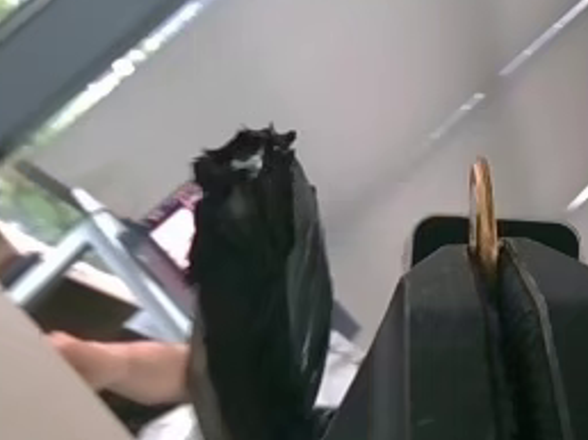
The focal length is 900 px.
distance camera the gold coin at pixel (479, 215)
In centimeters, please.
10cm
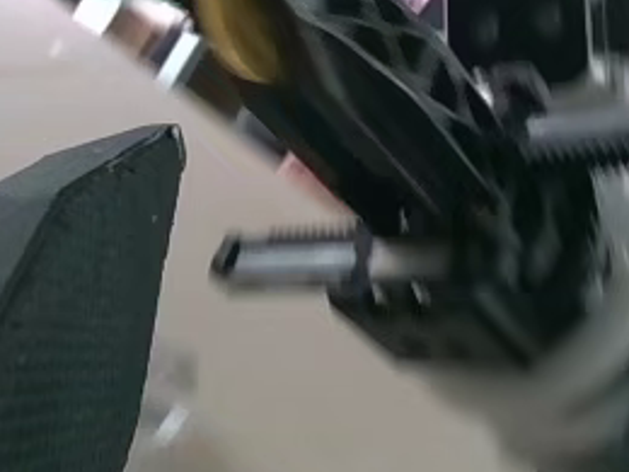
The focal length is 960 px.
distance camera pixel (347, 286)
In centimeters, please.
19cm
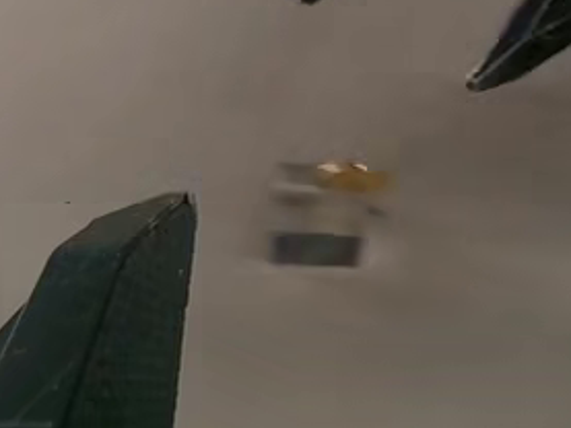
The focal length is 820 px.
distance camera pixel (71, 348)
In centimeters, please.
7cm
